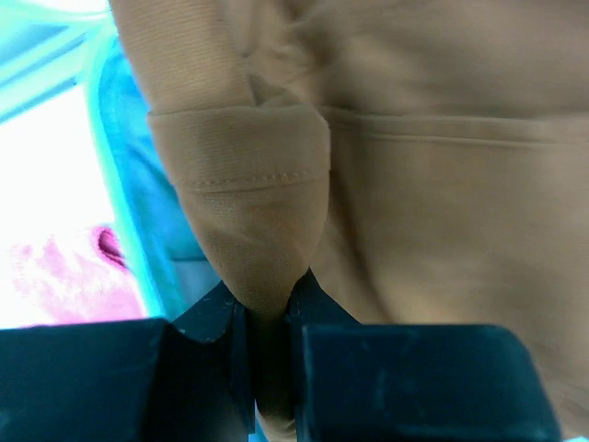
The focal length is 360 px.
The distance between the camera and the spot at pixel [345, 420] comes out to 30mm.
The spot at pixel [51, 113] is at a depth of 311mm.
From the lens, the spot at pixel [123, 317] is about 282mm away.
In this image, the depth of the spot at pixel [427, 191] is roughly 179mm.
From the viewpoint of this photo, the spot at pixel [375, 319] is 190mm away.
